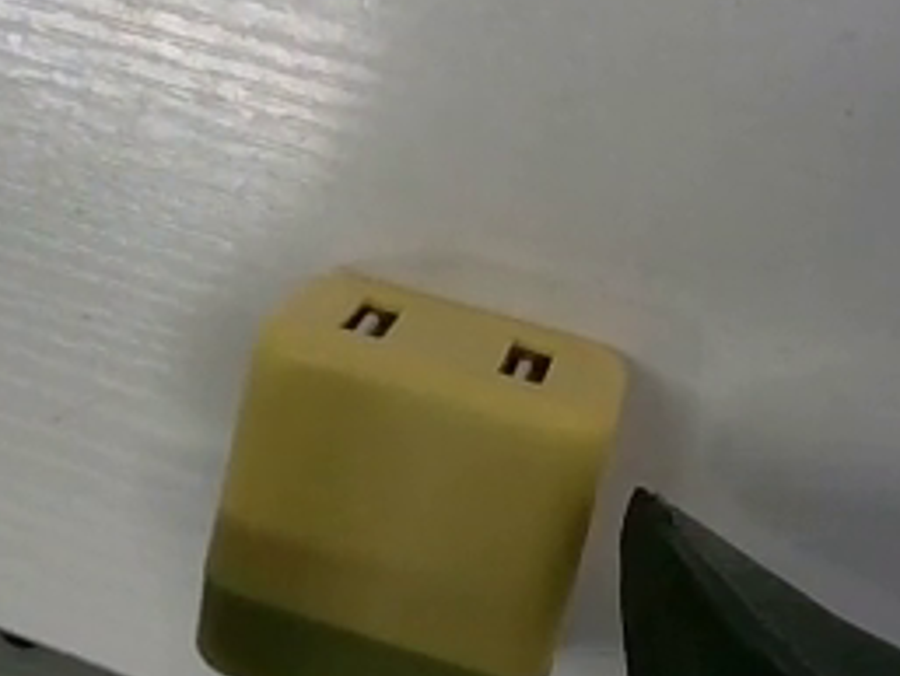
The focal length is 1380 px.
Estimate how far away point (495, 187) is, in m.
0.158
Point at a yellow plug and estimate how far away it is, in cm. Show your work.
Pixel: (421, 471)
Edges: (221, 489), (571, 588)
Span in pixels = sqrt((571 - 221)^2 + (588 - 489)^2) = 364 px
Real span: about 4.0 cm
Depth = focal length * real span / span in pixels = 1380 * 4.0 / 364 = 15.2 cm
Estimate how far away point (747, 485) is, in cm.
16.3
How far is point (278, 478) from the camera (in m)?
0.150
